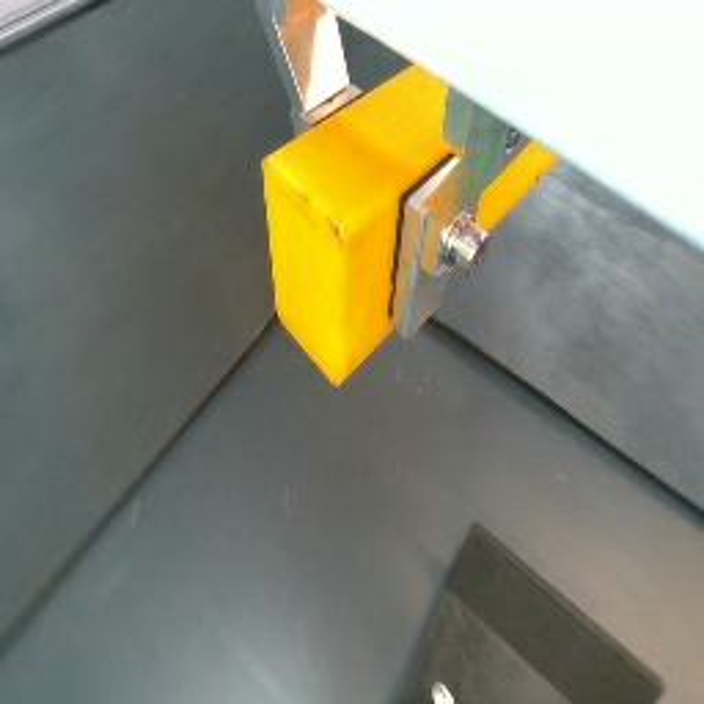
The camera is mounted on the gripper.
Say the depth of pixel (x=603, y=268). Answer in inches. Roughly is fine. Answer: 13 inches
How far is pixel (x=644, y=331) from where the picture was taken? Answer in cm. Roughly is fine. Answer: 32 centimeters
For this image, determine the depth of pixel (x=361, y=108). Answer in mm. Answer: 129 millimeters
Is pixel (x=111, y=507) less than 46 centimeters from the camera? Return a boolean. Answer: true
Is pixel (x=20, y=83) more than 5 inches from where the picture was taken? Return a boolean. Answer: true
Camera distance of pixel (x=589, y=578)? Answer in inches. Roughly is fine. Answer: 12 inches
